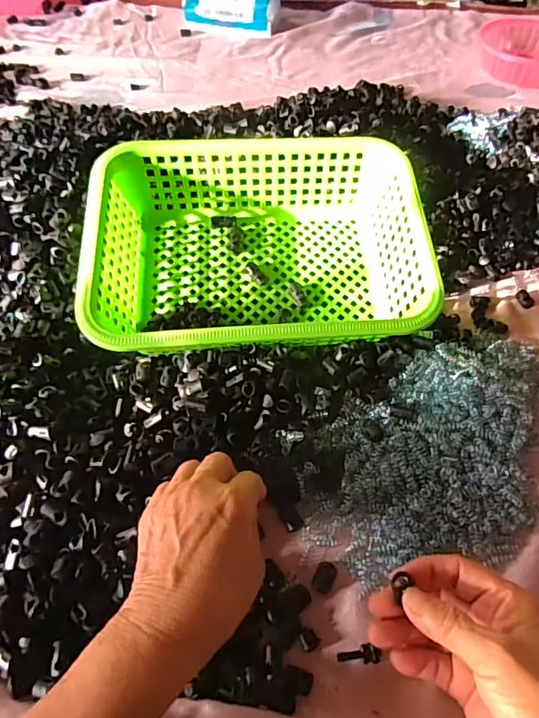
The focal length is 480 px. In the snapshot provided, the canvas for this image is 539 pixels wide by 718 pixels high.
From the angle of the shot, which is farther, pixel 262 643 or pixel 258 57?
pixel 258 57

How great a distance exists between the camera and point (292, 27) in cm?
87.4

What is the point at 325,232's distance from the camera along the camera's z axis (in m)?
0.520

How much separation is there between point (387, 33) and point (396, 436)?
2.713ft

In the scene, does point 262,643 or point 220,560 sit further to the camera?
point 262,643

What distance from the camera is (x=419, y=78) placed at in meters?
0.771

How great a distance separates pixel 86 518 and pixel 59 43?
867 millimetres

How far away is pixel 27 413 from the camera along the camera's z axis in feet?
1.291

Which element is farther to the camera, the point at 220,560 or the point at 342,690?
the point at 342,690

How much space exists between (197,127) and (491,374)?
0.431 metres

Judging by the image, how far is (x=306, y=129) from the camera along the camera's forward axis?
0.541 m

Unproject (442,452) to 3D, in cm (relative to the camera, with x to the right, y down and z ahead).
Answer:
(14.1, 7.5, 38.7)

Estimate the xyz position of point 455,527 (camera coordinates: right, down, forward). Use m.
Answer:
(0.143, 0.128, 0.365)

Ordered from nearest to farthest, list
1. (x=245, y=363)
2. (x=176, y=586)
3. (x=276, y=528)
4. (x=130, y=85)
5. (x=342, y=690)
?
(x=176, y=586)
(x=342, y=690)
(x=276, y=528)
(x=245, y=363)
(x=130, y=85)

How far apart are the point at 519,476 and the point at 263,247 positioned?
32.4 cm

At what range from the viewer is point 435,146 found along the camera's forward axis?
0.608 m

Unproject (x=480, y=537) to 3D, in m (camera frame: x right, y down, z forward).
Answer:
(0.162, 0.137, 0.365)

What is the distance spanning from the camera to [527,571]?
13.92 inches

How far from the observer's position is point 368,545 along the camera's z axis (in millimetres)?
368

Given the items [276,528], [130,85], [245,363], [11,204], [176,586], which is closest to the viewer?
[176,586]

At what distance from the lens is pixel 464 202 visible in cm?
52.6

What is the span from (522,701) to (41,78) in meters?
0.959

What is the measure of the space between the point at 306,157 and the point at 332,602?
0.401m
